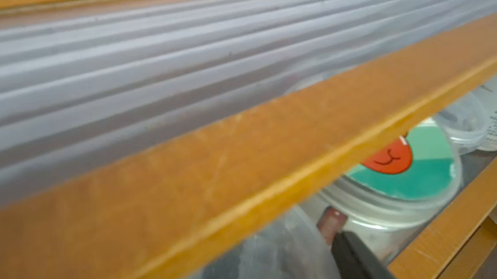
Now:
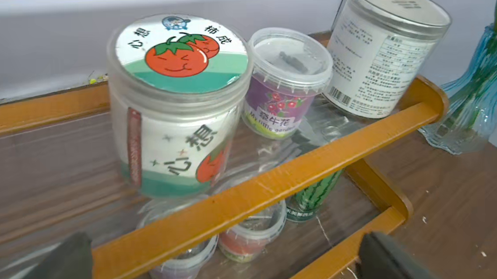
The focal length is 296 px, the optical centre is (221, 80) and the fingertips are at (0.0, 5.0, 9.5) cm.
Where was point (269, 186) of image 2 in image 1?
[430, 254]
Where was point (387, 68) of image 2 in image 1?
out of view
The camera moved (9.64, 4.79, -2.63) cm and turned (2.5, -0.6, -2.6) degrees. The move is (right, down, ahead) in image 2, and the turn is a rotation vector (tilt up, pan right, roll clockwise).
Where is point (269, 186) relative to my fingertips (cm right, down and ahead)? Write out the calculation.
In image 1: (430, 254)
Lens distortion: small
Corrected for the turn = (430, 254) rotated by (-2.5, 0.6, 2.6) degrees = (432, 283)
Disparity in x = 432 - 269 = 163 px
Pixels from centre = 432 - 221 = 211 px
Depth = (focal length × move right - pixels from centre × move ahead) / disparity = (296 × 9.64 - 211 × (-2.63)) / 163 = (2853.44 - (-554.93)) / 163 = 3408.37 / 163 = 20.9 cm
Right of the camera ≈ 3.3 cm
Down from the camera ≈ 7.0 cm
From the fingertips = (right, down, depth) - fingertips = (3.3, 7.0, 20.9) - (0.0, 5.0, 9.5) = (3.3, 2.0, 11.4) cm
Between the fingers? no
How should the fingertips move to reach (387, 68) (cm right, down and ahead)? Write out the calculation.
In image 1: out of view, so can't triangulate
Depth ≈ 25.4 cm
Right of the camera = (x - centre x) × depth / focal length = (387 - 221) × 25.4 / 296 = 14.2 cm
Down from the camera = (y - centre y) × depth / focal length = (68 - 80) × 25.4 / 296 = -1.0 cm
From the fingertips = (right, down, depth) - fingertips = (14.2, -1.0, 25.4) - (0.0, 5.0, 9.5) = (14.2, -6.0, 15.9) cm
Between the fingers? no
